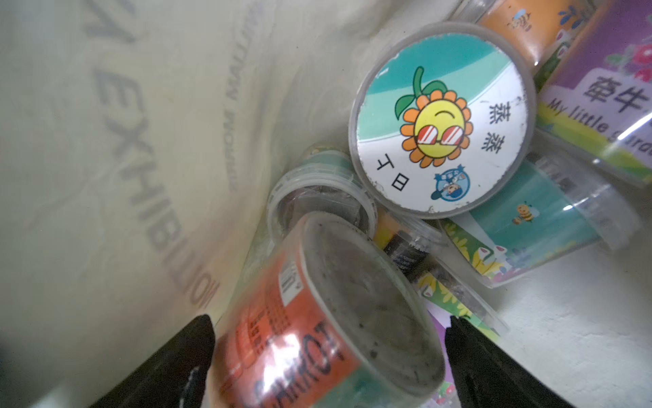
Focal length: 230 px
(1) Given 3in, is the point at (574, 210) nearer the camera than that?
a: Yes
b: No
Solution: b
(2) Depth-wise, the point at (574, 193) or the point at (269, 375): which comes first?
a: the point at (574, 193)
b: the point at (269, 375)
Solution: b
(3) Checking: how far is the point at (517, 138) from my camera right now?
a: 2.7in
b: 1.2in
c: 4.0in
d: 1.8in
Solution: c
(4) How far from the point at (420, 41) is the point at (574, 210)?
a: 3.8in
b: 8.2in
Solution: a
